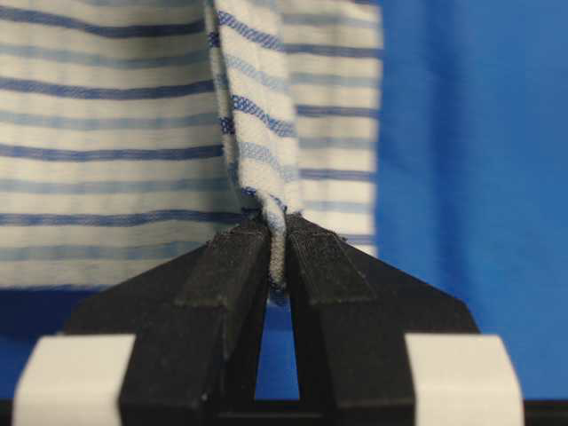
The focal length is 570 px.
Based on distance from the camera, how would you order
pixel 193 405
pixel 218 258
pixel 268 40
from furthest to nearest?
pixel 268 40 → pixel 218 258 → pixel 193 405

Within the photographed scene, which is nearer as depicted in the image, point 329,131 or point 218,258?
point 218,258

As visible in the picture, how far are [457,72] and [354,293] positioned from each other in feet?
0.482

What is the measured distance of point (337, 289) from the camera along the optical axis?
10.1cm

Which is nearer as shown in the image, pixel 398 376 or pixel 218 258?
pixel 398 376

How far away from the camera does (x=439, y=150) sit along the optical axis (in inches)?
8.31

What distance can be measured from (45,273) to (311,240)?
0.104 metres

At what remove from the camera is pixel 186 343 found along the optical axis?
0.286 ft

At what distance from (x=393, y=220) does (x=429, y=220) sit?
0.53 inches

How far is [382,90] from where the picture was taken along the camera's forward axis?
213 mm

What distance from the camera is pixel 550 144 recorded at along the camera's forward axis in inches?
8.42

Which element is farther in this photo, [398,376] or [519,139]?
[519,139]

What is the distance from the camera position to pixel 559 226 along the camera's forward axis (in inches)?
8.21

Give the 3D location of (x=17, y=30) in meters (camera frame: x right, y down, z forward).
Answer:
(-0.094, -0.065, 0.206)

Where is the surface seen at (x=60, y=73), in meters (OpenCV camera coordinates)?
(-0.079, -0.050, 0.209)

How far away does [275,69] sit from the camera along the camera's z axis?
0.623 ft

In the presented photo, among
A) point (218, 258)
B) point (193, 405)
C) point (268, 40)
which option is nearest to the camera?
point (193, 405)

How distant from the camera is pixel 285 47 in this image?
0.212 meters

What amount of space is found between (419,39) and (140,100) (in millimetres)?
109

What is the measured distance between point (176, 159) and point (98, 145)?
2.9cm

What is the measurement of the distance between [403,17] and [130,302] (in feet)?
0.559

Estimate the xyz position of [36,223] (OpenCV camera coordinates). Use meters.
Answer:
(-0.082, 0.005, 0.195)

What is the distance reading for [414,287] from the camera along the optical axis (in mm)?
100
